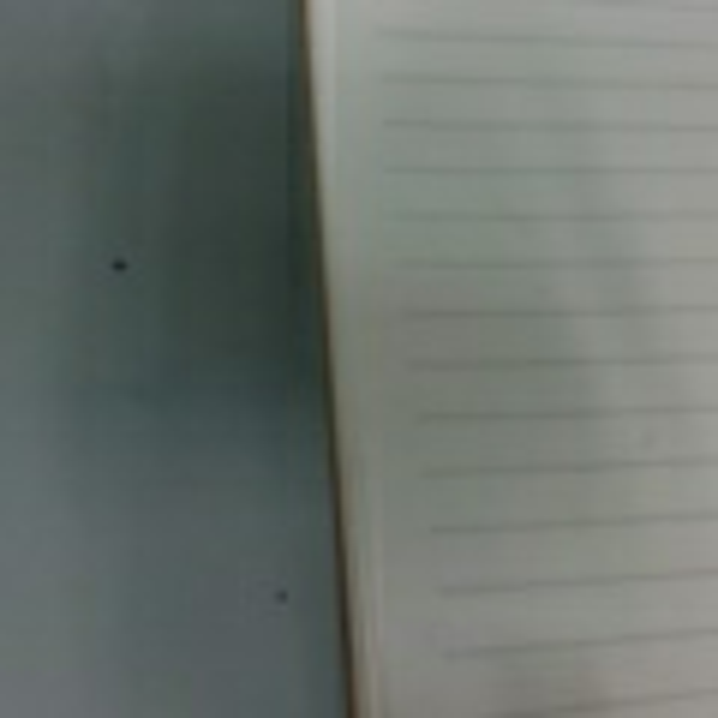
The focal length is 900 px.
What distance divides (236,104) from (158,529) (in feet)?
0.442

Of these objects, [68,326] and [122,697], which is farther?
[122,697]

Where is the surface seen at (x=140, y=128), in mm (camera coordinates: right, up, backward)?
(-67, 71, -249)

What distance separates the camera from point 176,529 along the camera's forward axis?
294mm

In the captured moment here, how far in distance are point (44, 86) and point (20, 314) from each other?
63mm

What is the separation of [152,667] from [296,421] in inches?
3.98

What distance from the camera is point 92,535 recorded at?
0.952 feet

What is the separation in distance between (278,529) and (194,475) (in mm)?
34

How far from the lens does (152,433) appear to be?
281mm

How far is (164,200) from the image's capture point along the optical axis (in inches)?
10.06

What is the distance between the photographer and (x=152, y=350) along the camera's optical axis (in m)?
0.271

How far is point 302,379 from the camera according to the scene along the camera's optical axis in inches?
11.10

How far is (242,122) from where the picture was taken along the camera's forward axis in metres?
0.253

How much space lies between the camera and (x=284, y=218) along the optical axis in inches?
10.32

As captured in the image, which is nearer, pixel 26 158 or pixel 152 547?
pixel 26 158

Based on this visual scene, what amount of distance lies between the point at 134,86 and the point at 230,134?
0.090ft

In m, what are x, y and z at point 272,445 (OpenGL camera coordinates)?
(-0.037, -0.019, -0.289)

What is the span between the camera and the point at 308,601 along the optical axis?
31.2cm

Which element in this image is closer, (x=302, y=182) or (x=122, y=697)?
(x=302, y=182)

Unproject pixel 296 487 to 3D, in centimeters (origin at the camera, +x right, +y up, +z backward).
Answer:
(-3.0, -3.3, -29.6)

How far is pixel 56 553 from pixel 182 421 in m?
0.060
